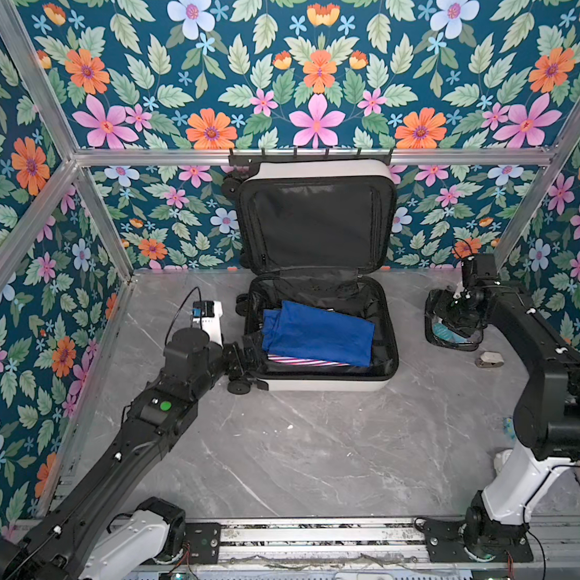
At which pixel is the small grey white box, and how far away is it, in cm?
(487, 360), 98.3 cm
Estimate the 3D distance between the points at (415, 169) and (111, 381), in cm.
96.0
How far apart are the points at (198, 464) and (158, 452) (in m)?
0.364
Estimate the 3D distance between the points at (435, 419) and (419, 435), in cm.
5.9
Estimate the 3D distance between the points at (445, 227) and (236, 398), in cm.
78.0
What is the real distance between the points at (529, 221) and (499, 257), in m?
0.147
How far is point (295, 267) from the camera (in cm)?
108.4
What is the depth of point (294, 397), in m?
0.951
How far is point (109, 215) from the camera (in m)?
1.094
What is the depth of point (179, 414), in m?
0.548
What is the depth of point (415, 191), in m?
1.042
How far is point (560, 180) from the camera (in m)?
0.956
